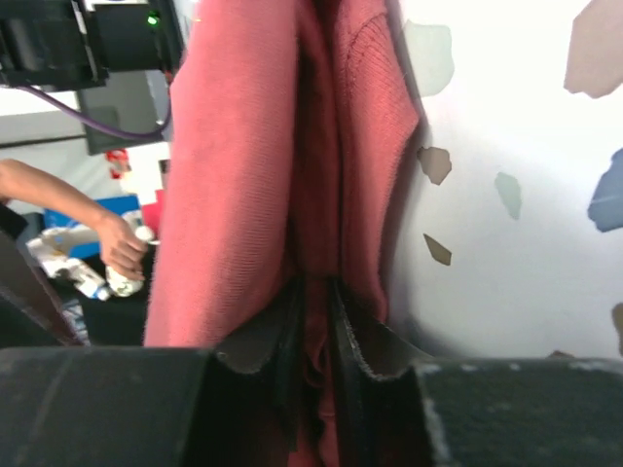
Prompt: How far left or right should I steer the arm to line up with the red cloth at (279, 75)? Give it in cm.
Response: left by 0.8

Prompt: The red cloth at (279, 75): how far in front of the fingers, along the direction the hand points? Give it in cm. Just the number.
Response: 0.7

